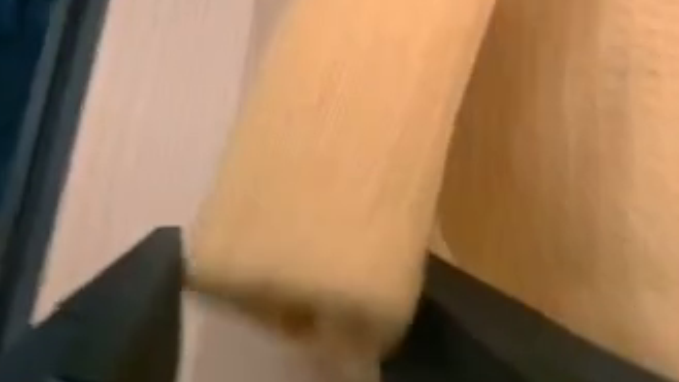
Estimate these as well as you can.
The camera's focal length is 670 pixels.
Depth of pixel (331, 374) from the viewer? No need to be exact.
13 centimeters.

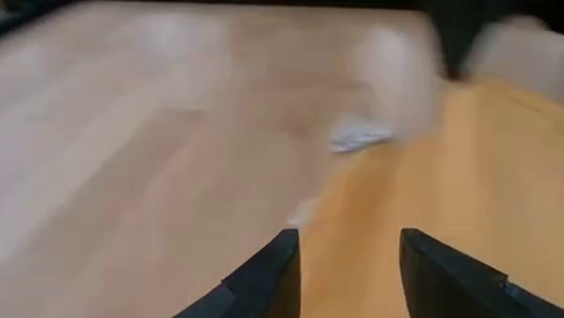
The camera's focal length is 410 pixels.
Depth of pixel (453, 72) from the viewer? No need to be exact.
24 centimeters.

